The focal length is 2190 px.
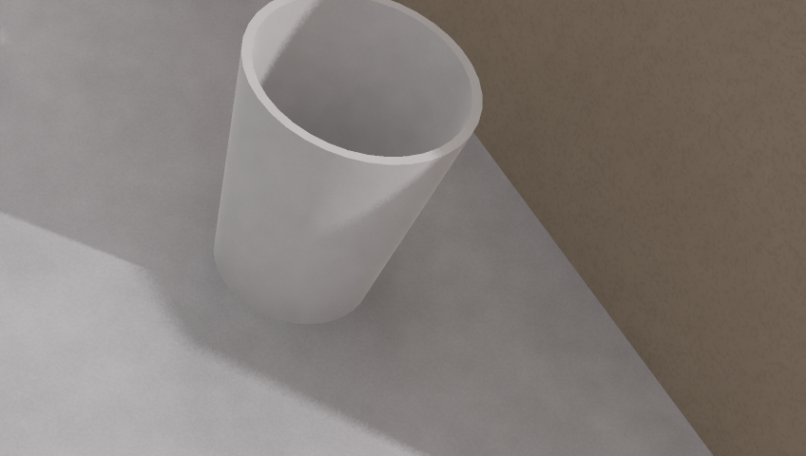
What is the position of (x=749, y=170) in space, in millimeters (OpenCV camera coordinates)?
(101, -17, 637)

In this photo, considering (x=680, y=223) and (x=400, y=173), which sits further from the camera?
(x=680, y=223)

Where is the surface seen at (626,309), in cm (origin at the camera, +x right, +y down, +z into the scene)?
(7.1, 2.6, 69.8)

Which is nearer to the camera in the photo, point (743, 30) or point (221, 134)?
point (743, 30)

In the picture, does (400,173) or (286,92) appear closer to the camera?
(400,173)

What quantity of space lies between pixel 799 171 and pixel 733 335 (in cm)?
6.3

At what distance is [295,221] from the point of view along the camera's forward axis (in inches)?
24.69

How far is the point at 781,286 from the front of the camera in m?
0.636

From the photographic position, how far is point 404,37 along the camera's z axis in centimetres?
65.3

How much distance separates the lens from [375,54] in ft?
2.163

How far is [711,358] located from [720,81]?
0.088 metres

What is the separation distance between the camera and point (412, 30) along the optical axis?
25.61 inches

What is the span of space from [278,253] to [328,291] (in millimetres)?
22

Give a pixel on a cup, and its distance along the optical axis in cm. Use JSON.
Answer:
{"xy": [314, 192], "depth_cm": 61.5}

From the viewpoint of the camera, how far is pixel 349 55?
0.660m

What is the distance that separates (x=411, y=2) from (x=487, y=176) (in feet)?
0.235

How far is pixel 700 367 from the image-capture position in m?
0.674

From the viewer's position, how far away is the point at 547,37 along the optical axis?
2.303 ft
